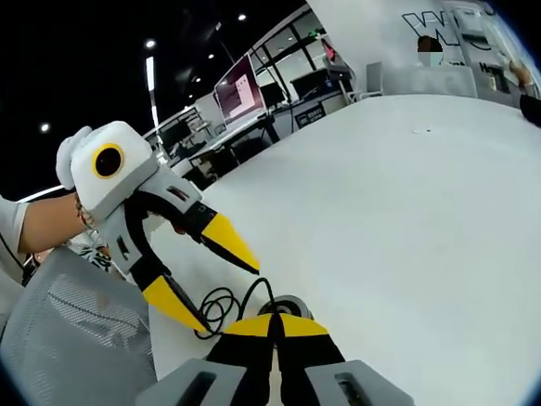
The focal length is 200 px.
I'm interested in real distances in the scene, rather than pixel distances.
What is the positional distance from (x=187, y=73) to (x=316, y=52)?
2429 millimetres

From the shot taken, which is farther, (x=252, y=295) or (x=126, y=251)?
(x=252, y=295)

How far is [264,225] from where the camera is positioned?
0.888 feet

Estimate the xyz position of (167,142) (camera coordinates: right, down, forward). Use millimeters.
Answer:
(-1770, -1059, 2937)

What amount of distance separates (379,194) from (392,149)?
0.144m

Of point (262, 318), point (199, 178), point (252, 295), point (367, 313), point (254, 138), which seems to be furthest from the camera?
point (199, 178)

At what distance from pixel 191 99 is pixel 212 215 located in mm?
5119

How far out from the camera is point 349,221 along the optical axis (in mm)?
203

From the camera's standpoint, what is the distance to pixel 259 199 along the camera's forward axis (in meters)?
0.344

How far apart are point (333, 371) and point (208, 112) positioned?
16.818 ft

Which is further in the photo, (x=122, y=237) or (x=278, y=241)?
(x=278, y=241)

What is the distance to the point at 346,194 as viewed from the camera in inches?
9.65

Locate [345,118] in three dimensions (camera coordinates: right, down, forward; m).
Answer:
(0.255, -0.295, 0.596)

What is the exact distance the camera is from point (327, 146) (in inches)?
16.86

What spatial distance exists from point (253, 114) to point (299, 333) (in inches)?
26.89

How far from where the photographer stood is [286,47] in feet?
9.159

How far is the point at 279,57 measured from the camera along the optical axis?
299.1 cm

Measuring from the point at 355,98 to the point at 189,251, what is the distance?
2229 mm

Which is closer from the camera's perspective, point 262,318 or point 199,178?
point 262,318

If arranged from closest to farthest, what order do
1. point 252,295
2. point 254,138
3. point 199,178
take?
point 252,295 → point 254,138 → point 199,178

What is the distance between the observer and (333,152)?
38.2 cm

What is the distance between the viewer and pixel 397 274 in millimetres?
126

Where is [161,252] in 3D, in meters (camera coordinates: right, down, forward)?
(-0.231, 0.099, 0.356)
